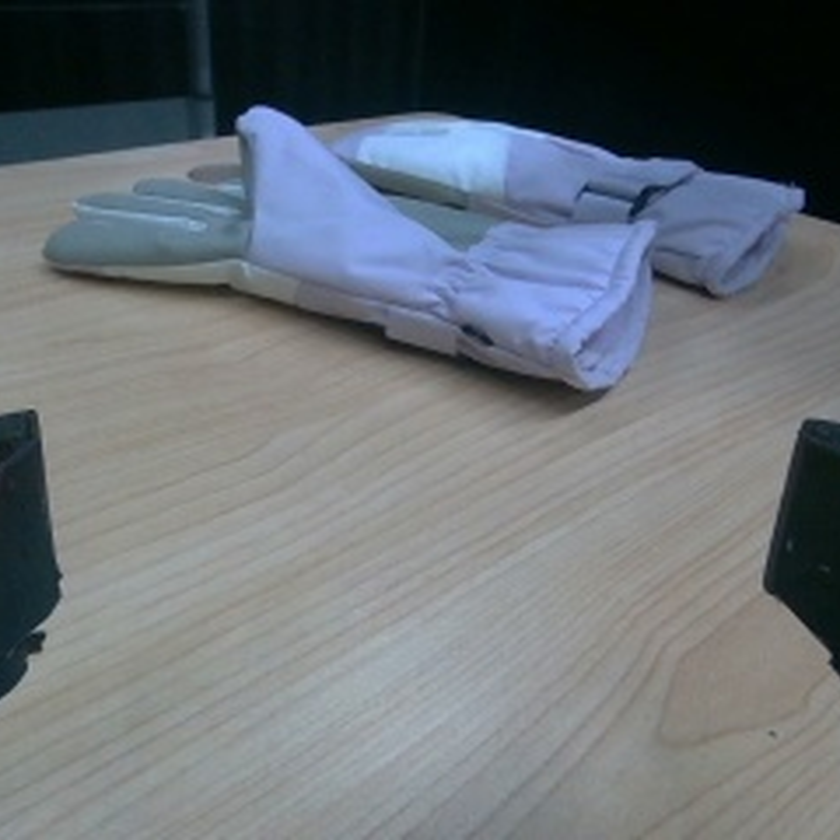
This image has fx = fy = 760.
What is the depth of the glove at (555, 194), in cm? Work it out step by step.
Physical span ≈ 23.2 cm
Edges: (338, 143), (777, 246)
Span in the image = sqrt((777 - 338)^2 + (246 - 143)^2) = 451 px
Depth = focal length * physical span / span in the image = 760 * 23.2 / 451 = 39.1 cm
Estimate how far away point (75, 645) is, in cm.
16.2
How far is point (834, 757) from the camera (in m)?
0.14
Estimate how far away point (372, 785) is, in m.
0.14
